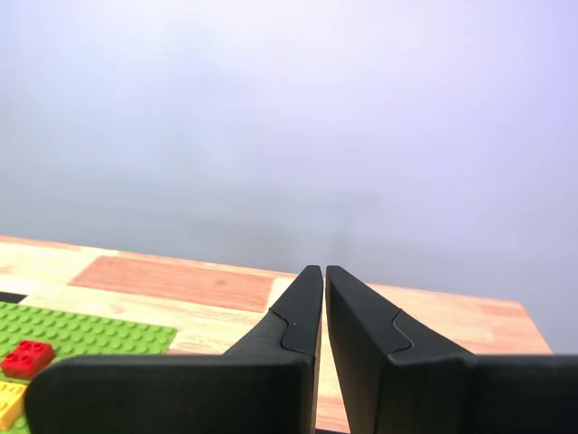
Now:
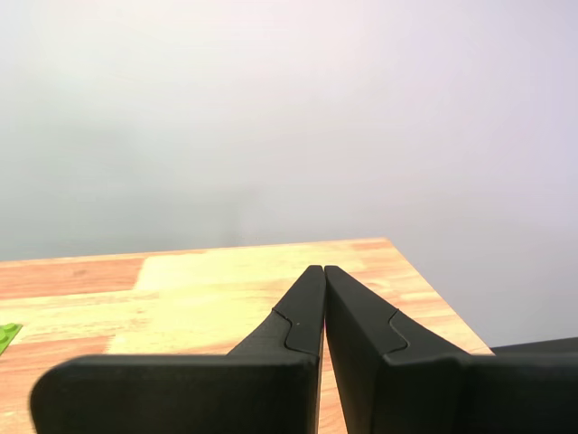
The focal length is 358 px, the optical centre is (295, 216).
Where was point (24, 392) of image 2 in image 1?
hidden
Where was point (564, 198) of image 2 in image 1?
out of view
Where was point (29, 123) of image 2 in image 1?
[185, 113]
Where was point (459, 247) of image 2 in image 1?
out of view
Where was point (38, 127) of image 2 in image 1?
[191, 117]
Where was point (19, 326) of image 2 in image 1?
[175, 331]
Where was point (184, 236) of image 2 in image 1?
[299, 230]
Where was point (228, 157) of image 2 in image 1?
[353, 163]
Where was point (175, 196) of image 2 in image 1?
[297, 193]
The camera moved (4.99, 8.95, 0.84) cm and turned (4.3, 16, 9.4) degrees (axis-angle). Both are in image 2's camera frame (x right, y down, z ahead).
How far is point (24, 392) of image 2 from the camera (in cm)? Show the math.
In image 1: hidden, so can't triangulate
Depth ≈ 29.0 cm
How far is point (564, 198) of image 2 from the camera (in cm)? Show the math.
In image 1: out of view, so can't triangulate
Depth ≈ 123.4 cm
